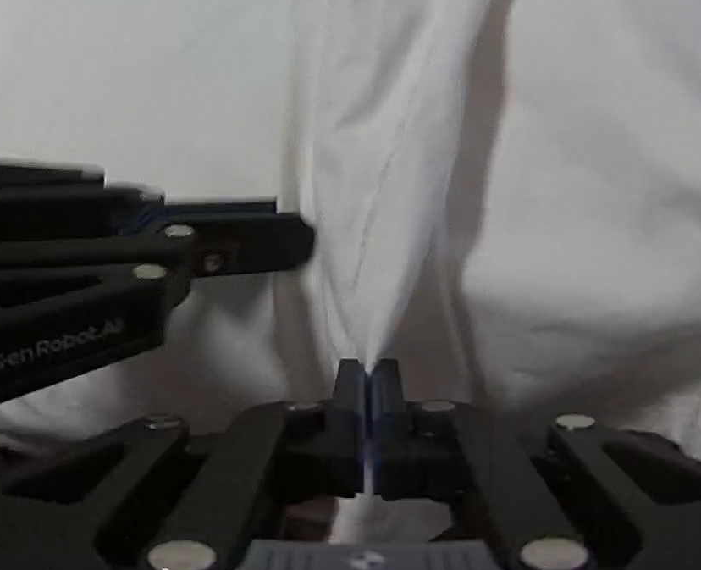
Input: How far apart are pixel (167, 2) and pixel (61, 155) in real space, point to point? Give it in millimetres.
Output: 91 millimetres
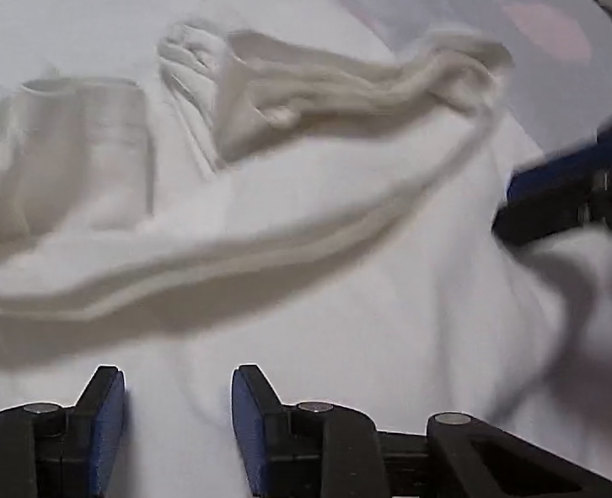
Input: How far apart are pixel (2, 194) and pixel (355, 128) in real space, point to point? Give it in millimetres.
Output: 135 millimetres
